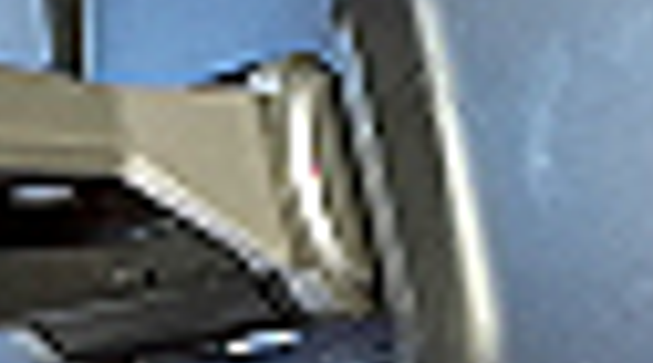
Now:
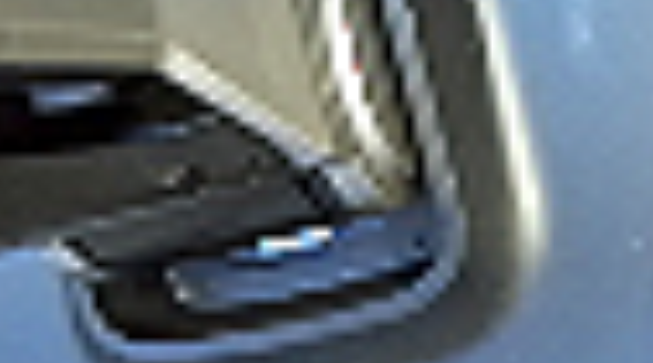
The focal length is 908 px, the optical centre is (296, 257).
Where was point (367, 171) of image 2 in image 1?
[326, 280]
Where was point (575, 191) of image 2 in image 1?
[529, 308]
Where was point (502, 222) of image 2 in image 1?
[458, 335]
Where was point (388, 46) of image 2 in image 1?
[355, 161]
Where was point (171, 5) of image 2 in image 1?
[134, 117]
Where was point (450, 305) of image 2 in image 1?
out of view
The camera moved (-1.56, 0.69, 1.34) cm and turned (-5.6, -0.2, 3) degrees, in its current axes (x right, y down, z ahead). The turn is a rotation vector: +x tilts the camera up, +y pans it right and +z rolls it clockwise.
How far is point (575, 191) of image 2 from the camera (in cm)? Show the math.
Match in image 1: (529, 308)
Lens distortion: small
With the camera's turn undone = (529, 308) rotated by (5.6, 0.2, -3) degrees = (532, 207)
Disparity in x = 532 - 575 = -43 px
Pixels from centre = 532 - 296 = 236 px
Depth = (focal length × move right - pixels from centre × move ahead) / disparity = (908 × (-1.56) - 236 × 1.34) / (-43) = (-1416.48 - 316.24) / (-43) = -1732.72 / (-43) = 40.3 cm
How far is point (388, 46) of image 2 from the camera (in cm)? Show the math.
Match in image 1: (355, 161)
Lens distortion: small
With the camera's turn undone = (355, 161) rotated by (5.6, 0.2, -3) degrees = (352, 67)
Disparity in x = 352 - 388 = -36 px
Pixels from centre = 352 - 296 = 56 px
Depth = (focal length × move right - pixels from centre × move ahead) / disparity = (908 × (-1.56) - 56 × 1.34) / (-36) = (-1416.48 - 75.04) / (-36) = -1491.52 / (-36) = 41.4 cm
